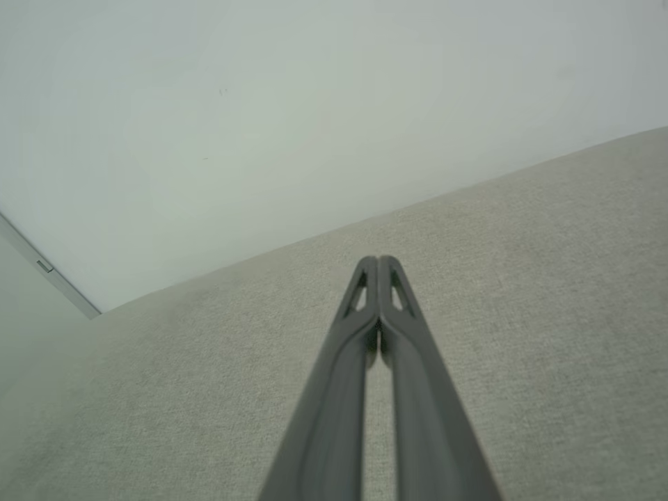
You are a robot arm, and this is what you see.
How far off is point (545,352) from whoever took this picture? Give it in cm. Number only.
20.0
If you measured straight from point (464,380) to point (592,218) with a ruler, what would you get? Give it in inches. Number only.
7.7
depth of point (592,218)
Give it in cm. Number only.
27.6
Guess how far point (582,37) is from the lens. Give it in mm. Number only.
466
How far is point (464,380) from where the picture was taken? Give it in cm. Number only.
21.1
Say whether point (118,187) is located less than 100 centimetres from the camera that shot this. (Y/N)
Y
